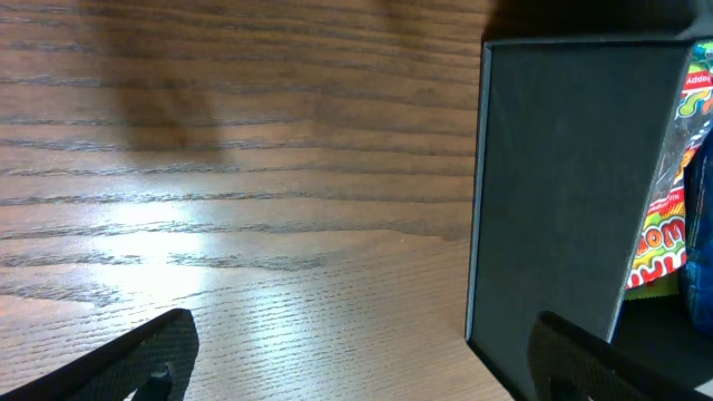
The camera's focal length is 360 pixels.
Which of the two, pixel 607,192 or pixel 328,164, is further from the camera?
Answer:
pixel 328,164
Pixel 54,258 and pixel 259,358: which of them is farther from the lens?
Answer:
pixel 259,358
What's the depth to pixel 388,225? (in centimeters) Just the number.
Answer:
18.0
Distance of pixel 400,187 from camera < 40 cm? Return a boolean.
Answer:
True
